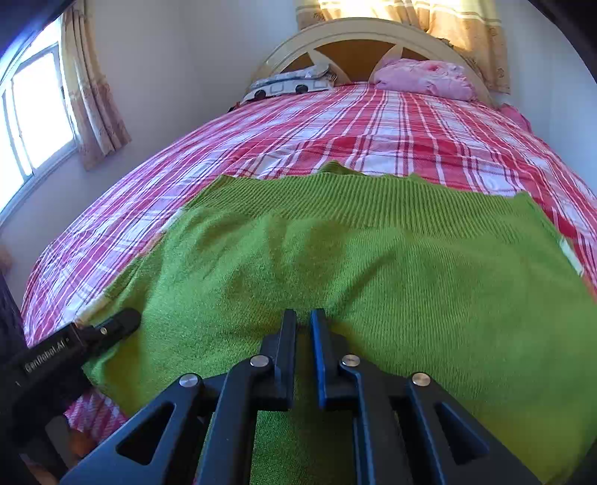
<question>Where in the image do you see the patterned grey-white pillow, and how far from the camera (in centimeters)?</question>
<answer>[291, 84], 111.8 cm</answer>
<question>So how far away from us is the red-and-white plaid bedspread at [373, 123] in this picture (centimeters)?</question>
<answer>42.0 cm</answer>
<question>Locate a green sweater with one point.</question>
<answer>[373, 269]</answer>
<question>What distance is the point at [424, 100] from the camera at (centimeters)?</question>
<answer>63.7 cm</answer>
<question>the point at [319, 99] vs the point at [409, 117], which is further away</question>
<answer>The point at [319, 99]</answer>
